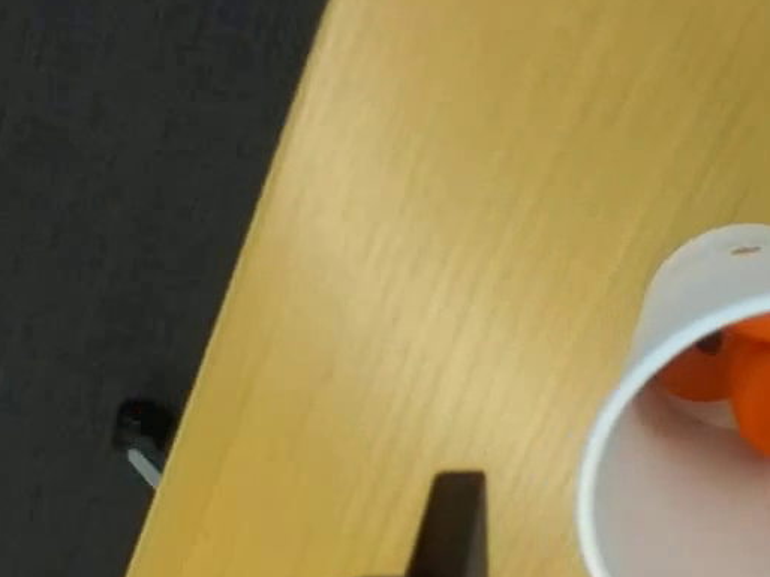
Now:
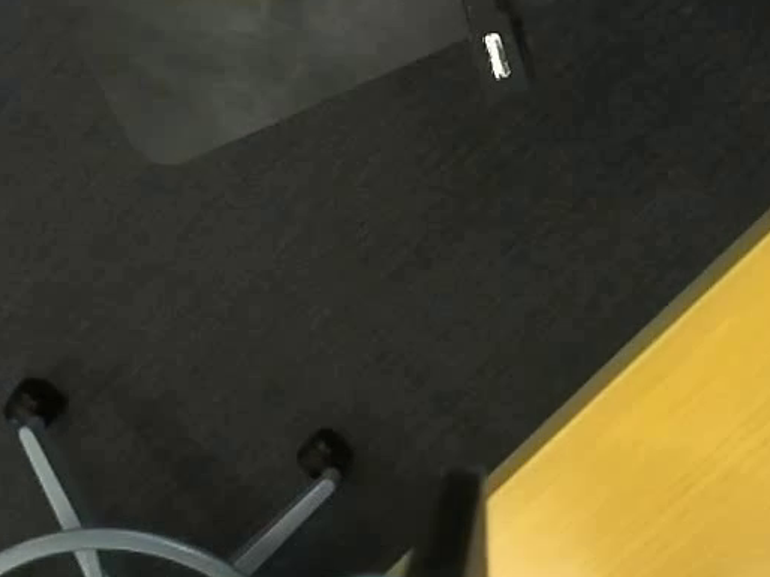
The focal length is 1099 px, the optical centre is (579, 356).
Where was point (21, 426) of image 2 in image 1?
[129, 449]
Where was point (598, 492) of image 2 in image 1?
[472, 65]
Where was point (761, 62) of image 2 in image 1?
out of view
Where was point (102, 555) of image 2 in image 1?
hidden
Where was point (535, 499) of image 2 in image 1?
[374, 116]
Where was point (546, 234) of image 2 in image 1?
hidden
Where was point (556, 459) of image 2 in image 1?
[378, 26]
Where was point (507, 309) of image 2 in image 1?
hidden
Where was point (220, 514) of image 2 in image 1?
hidden
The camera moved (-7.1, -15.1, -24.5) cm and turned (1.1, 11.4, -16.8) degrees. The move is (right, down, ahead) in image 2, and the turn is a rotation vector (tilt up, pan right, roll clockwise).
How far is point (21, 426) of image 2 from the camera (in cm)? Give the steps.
Same point in image 1: (129, 449)
Lens distortion: small
Without the rotation = (129, 449) rotated by (-1.1, -11.4, 16.8) degrees = (-163, 298)
Shift in x = -163 - 21 = -184 px
Pixels from centre = -163 - 579 = -742 px
Depth = (focal length * move right - pixels from centre * move ahead) / shift = (1099 * (-7.1) - (-742) * (-24.5)) / (-184) = (-7802.9 - 18179) / (-184) = -25981.9 / (-184) = 141.2 cm
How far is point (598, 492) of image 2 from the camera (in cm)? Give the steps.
Same point in image 1: (472, 65)
Lens distortion: small
Without the rotation = (472, 65) rotated by (-1.1, -11.4, 16.8) degrees = (338, 27)
Shift in y = 27 - 492 = -465 px
Pixels from centre = 27 - 356 = -329 px
Depth = (focal length * move down - pixels from centre * move ahead) / shift = (1099 * (-15.1) - (-329) * (-24.5)) / (-465) = (-16594.9 - 8060.5) / (-465) = -24655.4 / (-465) = 53.0 cm
